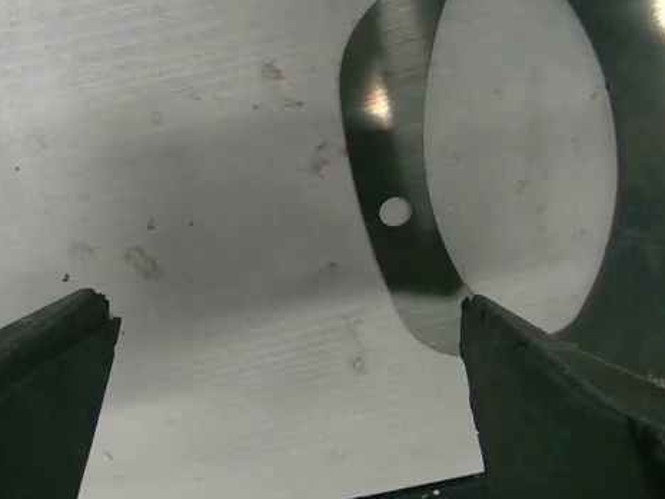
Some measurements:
point 326,438 depth (millimetres): 206
distance camera to point 594,438 (millimetres): 80
3D distance between point 341,288 and point 216,318 (millimetres): 37
point 216,318 depth value (millimetres): 180
distance camera to point 585,25 (millimetres): 152
camera depth of point 341,288 (millimetres): 179
distance from camera to point 442,270 (millimetres): 180
distance point 585,25 to point 594,438 (millimetres): 111
